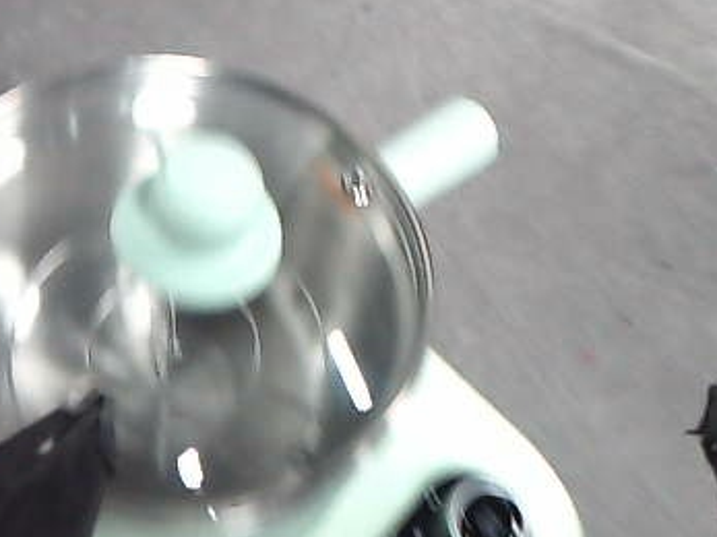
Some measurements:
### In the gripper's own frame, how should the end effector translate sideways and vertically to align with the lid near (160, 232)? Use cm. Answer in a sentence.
The in-plane displacement from the gripper axis to the lid near (160, 232) amounts to 7.3 cm left and 3.3 cm down.

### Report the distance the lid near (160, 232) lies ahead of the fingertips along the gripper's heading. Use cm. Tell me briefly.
14.0 cm along the approach axis.

